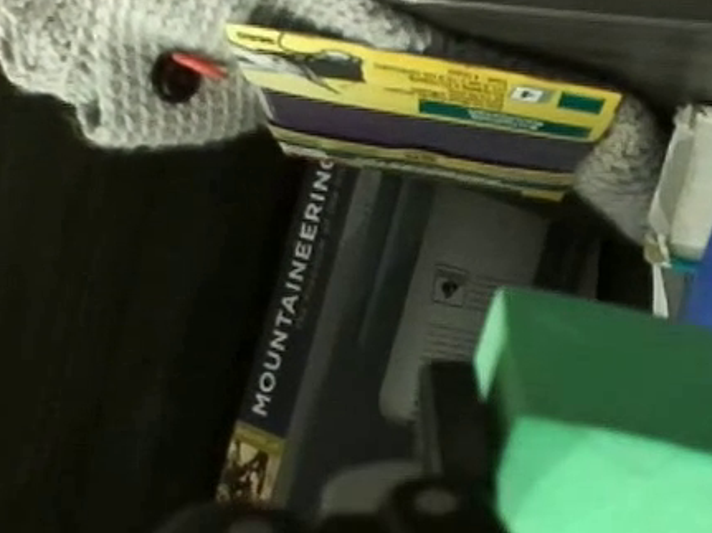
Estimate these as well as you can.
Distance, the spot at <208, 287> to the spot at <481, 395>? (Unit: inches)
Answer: About 18.0 inches, straight-line.
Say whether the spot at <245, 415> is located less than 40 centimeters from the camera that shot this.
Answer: No.
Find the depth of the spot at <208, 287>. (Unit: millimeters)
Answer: 602 millimeters.
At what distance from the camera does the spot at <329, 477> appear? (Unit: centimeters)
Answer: Roughly 57.6 centimeters from the viewpoint.
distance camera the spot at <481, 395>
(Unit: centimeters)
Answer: Its depth is about 15.3 centimeters.
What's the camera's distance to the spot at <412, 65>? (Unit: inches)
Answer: About 14.2 inches from the camera.
